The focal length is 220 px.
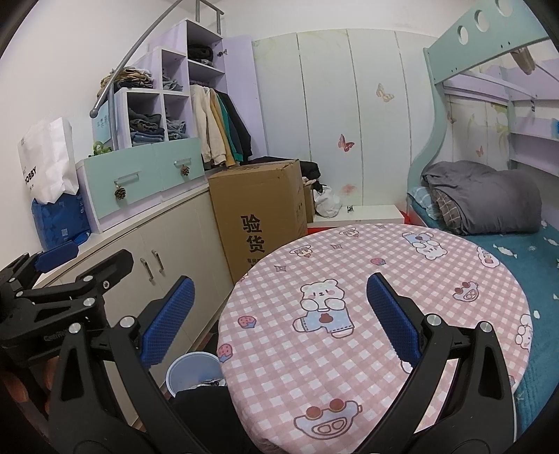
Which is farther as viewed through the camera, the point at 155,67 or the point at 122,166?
the point at 155,67

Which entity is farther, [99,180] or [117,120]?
[117,120]

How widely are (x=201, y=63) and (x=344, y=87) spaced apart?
105.2 cm

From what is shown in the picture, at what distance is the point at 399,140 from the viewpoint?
1.400 meters

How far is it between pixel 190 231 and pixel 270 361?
2.908ft

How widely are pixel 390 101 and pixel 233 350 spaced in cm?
173.5

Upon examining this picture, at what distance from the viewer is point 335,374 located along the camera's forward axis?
0.193 m

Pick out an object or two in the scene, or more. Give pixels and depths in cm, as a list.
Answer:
- bunk bed [433, 140]: 129.3 cm

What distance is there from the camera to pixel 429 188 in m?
1.252

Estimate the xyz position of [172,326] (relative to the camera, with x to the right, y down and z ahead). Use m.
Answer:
(-0.049, 0.051, 0.080)

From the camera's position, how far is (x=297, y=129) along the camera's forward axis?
157.1 centimetres

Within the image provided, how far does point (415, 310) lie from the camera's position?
0.072m

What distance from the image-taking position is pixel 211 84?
1.474 m

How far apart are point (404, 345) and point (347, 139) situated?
163.6 centimetres

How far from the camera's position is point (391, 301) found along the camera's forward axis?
0.270 ft

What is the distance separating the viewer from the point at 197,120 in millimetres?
1132

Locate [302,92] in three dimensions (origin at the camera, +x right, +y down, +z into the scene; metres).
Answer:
(0.162, -0.940, 1.454)

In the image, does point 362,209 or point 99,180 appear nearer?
point 99,180
